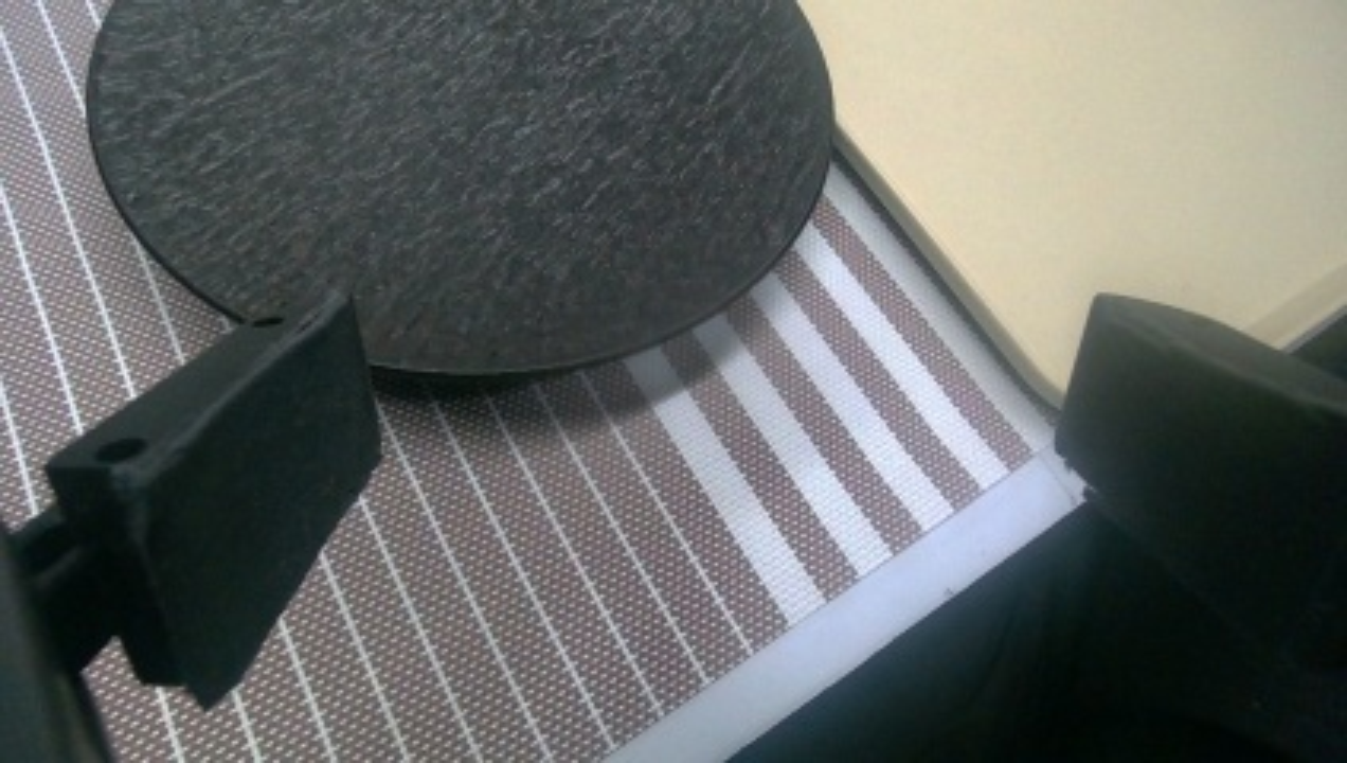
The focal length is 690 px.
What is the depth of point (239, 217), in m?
0.176
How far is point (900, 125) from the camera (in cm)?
24.3
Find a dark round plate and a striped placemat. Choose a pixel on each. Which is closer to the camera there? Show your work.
Dark round plate: at (532, 166), depth ≈ 20.2 cm
Striped placemat: at (621, 516), depth ≈ 17.6 cm
Compare the depths: 17.6 < 20.2
Answer: striped placemat
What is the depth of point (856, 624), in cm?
17.3
